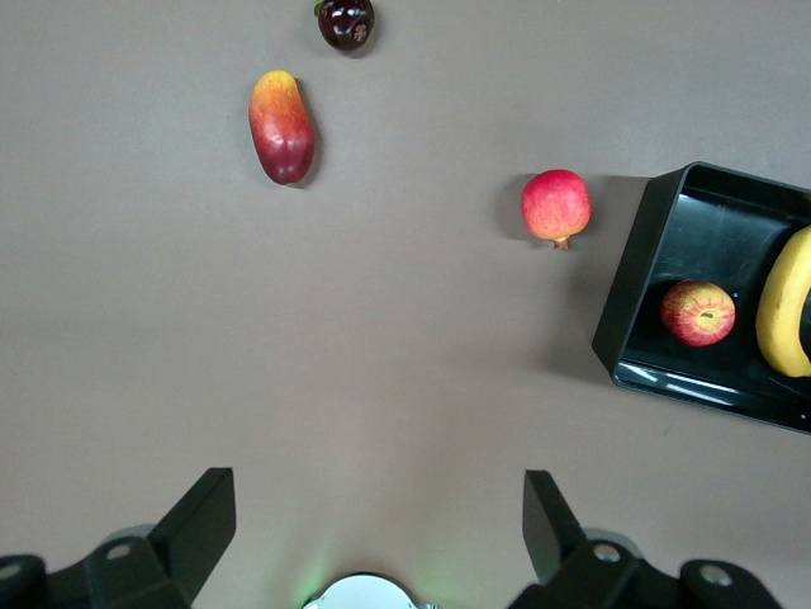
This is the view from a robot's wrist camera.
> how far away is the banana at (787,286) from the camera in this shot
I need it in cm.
56.5cm
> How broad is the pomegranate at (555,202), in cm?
7.9cm
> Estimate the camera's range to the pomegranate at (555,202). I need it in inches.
20.5in
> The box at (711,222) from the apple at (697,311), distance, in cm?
12.2cm
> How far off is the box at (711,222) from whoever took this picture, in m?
0.587m
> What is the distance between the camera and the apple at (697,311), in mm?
544mm
